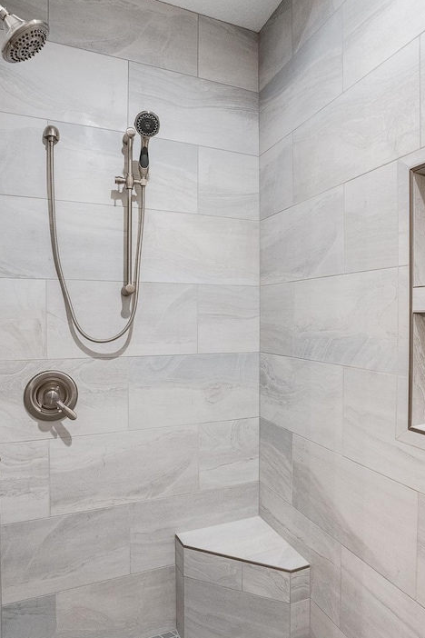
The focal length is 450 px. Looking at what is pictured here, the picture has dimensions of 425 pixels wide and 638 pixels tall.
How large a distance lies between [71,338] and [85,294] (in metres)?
0.17

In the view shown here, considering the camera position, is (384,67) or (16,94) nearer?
(384,67)

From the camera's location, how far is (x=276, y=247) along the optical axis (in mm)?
1833

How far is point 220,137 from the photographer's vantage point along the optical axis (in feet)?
6.25

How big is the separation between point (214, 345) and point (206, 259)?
0.36m

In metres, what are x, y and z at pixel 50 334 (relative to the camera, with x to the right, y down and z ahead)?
(-0.58, 0.06, 1.63)

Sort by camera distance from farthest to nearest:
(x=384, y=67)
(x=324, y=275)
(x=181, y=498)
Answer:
(x=181, y=498), (x=324, y=275), (x=384, y=67)

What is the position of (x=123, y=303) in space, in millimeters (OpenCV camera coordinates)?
(-337, -60, 1736)

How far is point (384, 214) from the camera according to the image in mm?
1257

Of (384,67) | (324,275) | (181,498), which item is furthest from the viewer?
(181,498)

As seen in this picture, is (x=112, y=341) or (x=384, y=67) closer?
(x=384, y=67)

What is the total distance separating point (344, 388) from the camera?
55.7 inches

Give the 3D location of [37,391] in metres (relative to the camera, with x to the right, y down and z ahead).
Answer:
(-0.62, 0.26, 1.61)

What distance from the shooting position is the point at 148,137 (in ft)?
5.49

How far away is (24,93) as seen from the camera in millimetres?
1606

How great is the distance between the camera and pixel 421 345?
1.15 metres

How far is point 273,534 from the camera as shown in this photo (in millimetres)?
1799

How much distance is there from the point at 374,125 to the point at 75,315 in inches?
46.0

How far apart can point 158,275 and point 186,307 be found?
0.56 ft

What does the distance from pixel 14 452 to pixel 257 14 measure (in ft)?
6.42

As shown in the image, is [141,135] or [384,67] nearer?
[384,67]

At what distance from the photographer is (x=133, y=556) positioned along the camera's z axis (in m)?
1.75

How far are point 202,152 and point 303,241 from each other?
0.60m
